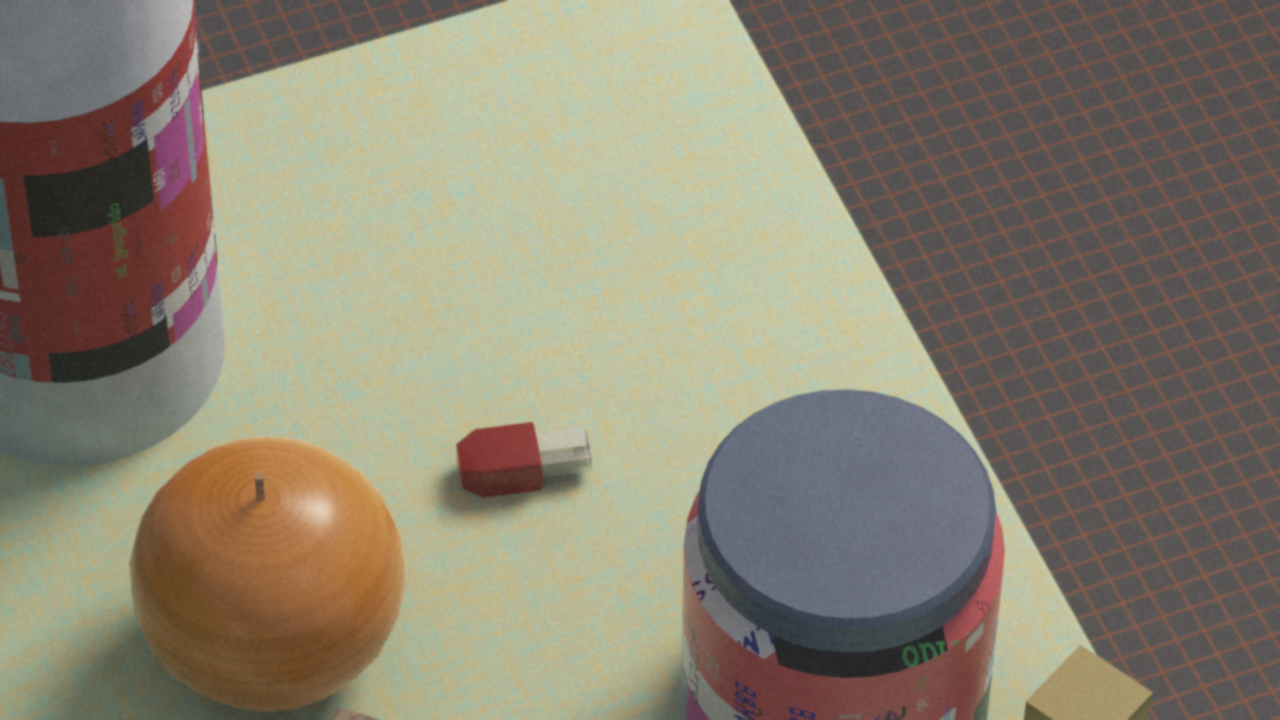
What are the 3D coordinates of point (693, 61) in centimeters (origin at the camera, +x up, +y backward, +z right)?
(9.4, -158.3, 1.7)

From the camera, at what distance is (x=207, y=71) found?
2793mm

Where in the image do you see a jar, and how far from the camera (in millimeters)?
(841, 567), 1342 millimeters

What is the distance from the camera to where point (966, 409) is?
2649mm

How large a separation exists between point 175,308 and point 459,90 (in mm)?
163

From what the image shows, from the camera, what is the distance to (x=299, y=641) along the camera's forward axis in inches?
54.39

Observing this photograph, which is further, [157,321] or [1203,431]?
[1203,431]

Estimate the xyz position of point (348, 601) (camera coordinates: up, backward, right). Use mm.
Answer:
(-67, -1385, -81)

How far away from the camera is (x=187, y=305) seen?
1.456 metres

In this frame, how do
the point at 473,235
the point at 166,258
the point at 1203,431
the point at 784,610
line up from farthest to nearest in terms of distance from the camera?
the point at 1203,431 > the point at 473,235 > the point at 166,258 > the point at 784,610

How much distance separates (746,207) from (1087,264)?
118.4 centimetres

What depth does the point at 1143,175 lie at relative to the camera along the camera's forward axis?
2.751 metres

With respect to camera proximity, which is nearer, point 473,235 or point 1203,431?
point 473,235

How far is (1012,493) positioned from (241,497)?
4.155 ft

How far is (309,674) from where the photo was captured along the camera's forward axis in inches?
54.73

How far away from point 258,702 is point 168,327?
0.401ft

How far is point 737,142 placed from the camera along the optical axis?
5.126 ft

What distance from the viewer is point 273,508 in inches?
54.49
